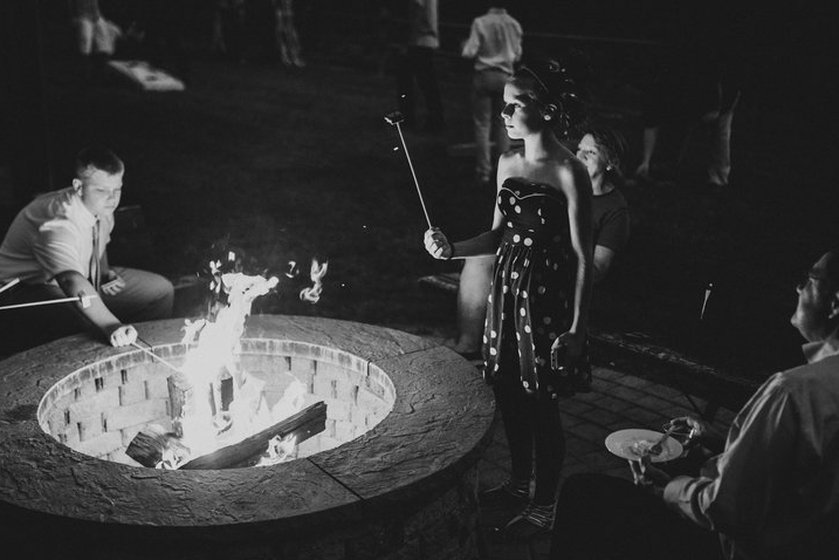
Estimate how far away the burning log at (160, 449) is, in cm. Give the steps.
Edge pixels: (126, 447), (187, 453)
Actual size ≈ 28.5 cm
Size in the image = √((187 − 126)² + (453 − 447)²) = 61 px
Focal length ≈ 950 px
Depth = focal length × actual size ÷ size in the image = 950 × 28.5 ÷ 61 = 443.9 cm
